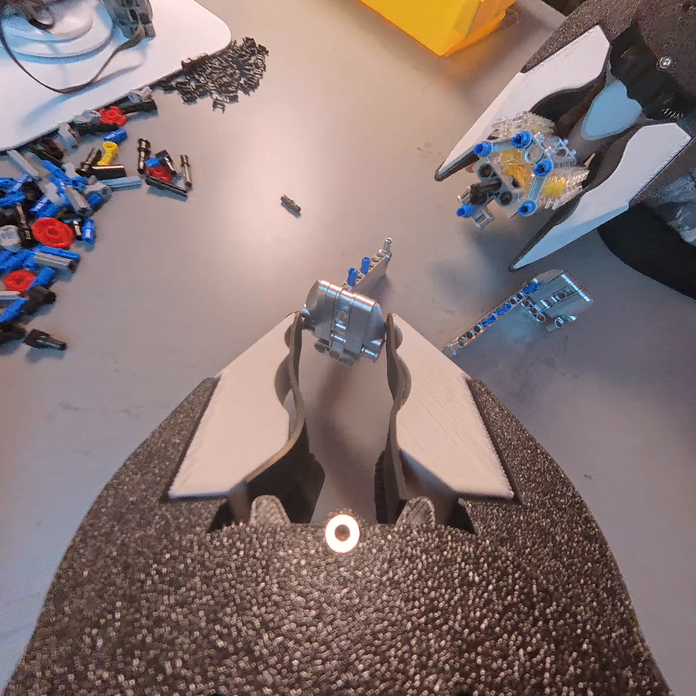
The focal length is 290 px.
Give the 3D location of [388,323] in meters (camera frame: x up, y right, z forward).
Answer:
(0.011, 0.018, 0.129)

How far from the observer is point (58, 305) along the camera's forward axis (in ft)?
0.516

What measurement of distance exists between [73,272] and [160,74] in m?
0.174

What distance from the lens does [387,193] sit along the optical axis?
23.7cm

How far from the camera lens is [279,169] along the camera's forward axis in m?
0.221

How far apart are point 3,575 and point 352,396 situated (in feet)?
0.547

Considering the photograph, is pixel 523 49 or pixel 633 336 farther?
pixel 523 49

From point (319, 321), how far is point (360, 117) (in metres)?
0.235

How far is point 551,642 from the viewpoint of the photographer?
0.041m

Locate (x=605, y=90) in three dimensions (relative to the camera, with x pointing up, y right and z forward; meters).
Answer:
(0.156, 0.156, 0.177)

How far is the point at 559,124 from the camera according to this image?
0.201 m

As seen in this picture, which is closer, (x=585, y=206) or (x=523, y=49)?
(x=585, y=206)

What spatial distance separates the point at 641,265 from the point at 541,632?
344 mm

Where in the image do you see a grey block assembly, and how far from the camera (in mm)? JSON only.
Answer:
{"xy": [344, 320], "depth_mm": 124}

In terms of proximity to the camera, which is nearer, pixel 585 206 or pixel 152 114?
pixel 585 206

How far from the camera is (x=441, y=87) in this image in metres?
0.302

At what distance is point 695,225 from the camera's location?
0.799 feet

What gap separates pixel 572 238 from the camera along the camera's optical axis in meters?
0.177
